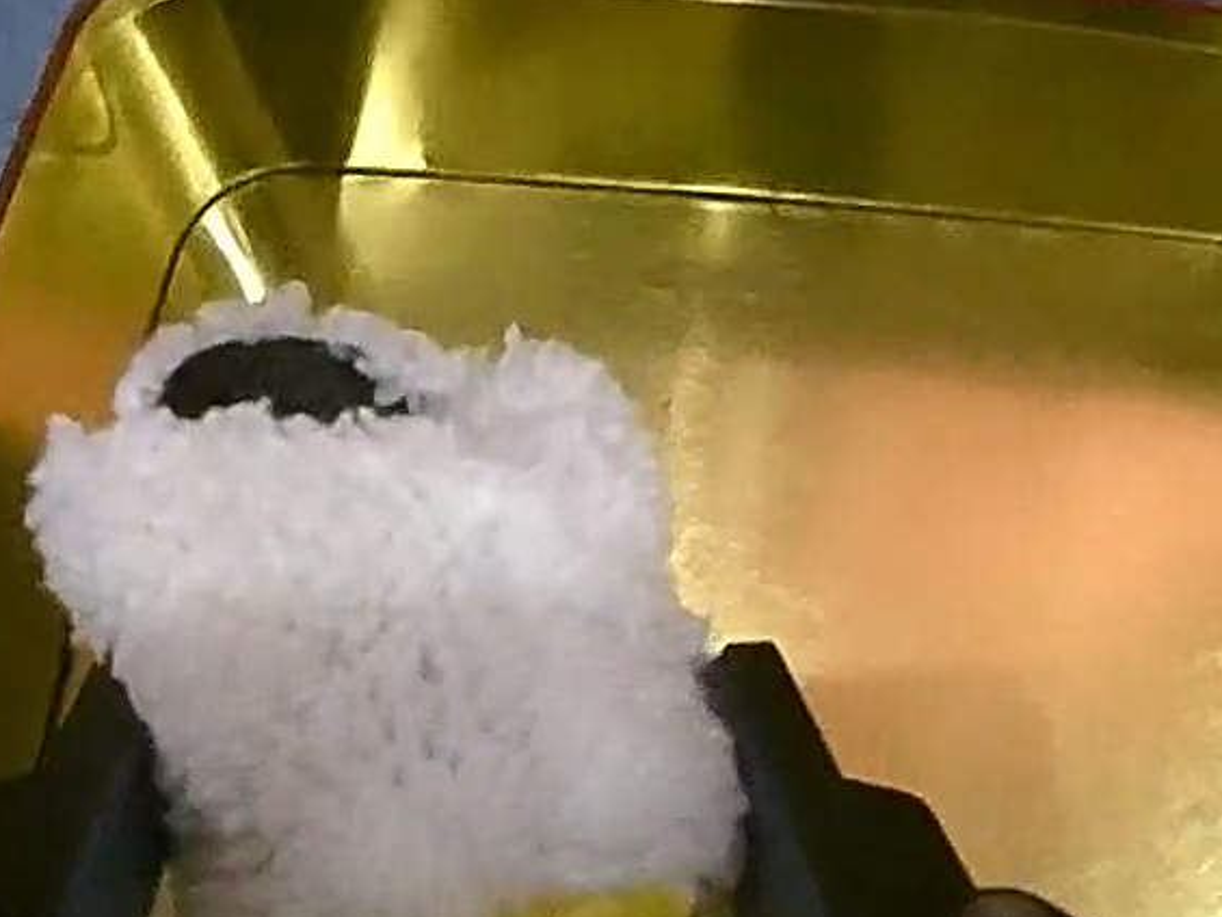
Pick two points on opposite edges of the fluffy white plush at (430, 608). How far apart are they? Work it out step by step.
True size ≈ 4.6 cm
Edges: (126, 686), (667, 548)
Size in the image = √((667 − 126)² + (686 − 548)²) = 558 px
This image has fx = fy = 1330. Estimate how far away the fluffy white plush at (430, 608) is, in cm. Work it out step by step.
Distance = focal length × true size ÷ size in the image = 1330 × 4.6 ÷ 558 = 11.0 cm
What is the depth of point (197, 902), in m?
0.10
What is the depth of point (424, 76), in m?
0.15
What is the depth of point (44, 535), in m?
0.11
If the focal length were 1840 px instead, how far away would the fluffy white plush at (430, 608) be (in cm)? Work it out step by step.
Distance = focal length × true size ÷ size in the image = 1840 × 4.6 ÷ 558 = 15.2 cm
